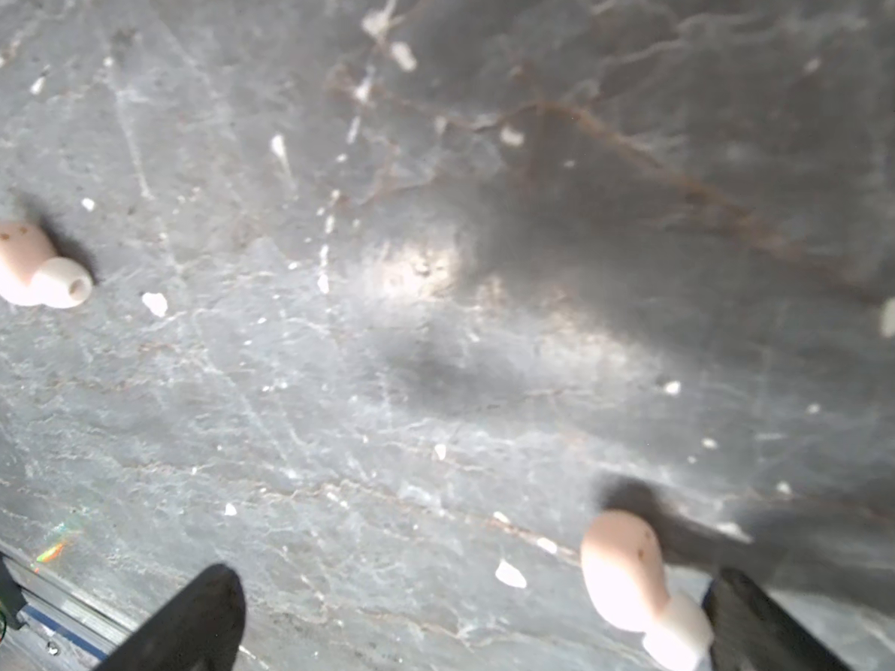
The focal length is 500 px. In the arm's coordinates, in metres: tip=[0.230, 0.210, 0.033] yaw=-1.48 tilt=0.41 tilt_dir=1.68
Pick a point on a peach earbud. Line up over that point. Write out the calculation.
Peach earbud: pixel (624, 578)
Going straight down, the gripper lands at: (512, 495)
Error right in the image ≈ 0.027 m
Error up in the image ≈ 0.000 m
Image right, in the arm's axes = (cos(yaw), sin(yaw)) = (cos(-1.48), sin(-1.48)) = (0.091, -0.996)
Image up, in the arm's axes = (-sin(yaw), cos(yaw)) = (0.996, 0.091)
Move = error right * image right + error up * image up = 0.027 * (0.091, -0.996) + 0.000 * (0.996, 0.091) = (0.002, -0.027) m
Goal = tip + move = (0.230, 0.210) + (0.002, -0.027) = (0.232, 0.183) m
Distance to move = sqrt(0.002^2 + (-0.027)^2) = 0.027 m
Lined up before the move (within 0.02 m)? 0.027 >= 0.02, so no
